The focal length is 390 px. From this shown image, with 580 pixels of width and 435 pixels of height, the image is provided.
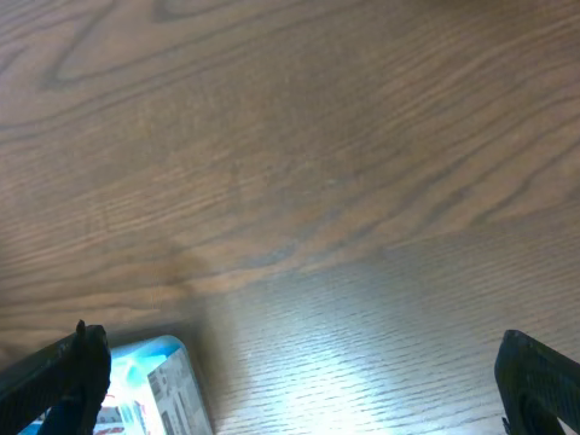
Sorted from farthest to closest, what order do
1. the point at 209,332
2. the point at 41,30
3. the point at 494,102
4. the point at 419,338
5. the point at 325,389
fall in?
the point at 41,30
the point at 209,332
the point at 325,389
the point at 419,338
the point at 494,102

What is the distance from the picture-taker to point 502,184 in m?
0.28

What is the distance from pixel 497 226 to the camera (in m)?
0.29

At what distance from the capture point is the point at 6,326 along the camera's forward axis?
0.42 meters

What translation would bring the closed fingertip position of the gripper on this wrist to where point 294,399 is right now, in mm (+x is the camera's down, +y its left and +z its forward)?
(123, -1, 244)

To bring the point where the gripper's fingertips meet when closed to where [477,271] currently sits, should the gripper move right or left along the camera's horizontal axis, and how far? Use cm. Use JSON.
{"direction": "right", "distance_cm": 14.0}

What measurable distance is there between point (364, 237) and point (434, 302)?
0.07 meters

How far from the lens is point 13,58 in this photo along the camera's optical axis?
1.309ft

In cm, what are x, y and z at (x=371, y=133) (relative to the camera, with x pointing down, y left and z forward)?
(-6.6, -6.5, 30.8)

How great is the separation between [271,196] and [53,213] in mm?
231

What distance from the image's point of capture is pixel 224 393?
1.172ft

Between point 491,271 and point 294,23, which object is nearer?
point 491,271

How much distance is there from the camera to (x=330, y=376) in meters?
0.33

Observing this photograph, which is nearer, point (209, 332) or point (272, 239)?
point (272, 239)

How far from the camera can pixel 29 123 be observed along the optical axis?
400mm

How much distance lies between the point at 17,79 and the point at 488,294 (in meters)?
0.48

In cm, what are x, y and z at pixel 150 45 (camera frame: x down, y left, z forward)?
(-15.6, 12.6, 35.7)

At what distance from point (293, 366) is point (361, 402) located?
64 millimetres

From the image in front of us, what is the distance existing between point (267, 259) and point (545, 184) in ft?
0.73

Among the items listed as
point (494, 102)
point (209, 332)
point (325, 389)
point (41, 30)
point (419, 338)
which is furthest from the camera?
point (41, 30)

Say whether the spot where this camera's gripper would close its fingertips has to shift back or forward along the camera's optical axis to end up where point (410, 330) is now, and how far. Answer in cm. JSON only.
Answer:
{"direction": "forward", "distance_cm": 21.4}

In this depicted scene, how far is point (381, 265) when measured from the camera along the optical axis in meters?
0.31

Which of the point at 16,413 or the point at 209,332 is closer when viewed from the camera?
the point at 16,413

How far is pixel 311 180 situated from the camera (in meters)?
0.32

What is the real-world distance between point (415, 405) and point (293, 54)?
0.989 ft

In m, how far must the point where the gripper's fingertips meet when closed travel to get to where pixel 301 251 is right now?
0.23

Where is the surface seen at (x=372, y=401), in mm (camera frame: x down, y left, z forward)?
(152, -68, 320)
